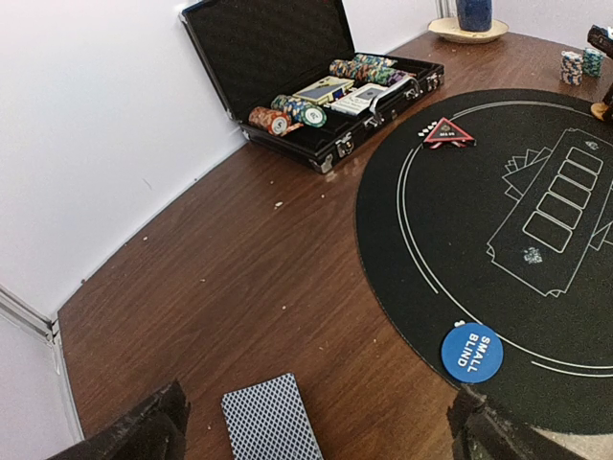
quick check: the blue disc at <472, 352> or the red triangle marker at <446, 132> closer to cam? I'd say the blue disc.
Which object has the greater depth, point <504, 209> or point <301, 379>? Point <504, 209> lies farther out.
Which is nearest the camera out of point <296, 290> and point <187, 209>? Point <296, 290> sits closer.
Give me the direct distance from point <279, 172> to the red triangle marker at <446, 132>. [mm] My estimate is 228 mm.
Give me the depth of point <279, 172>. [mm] 430 mm from the camera.
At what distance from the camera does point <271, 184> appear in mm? Close to 417 mm.
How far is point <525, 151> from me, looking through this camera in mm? 325 mm, roughly.
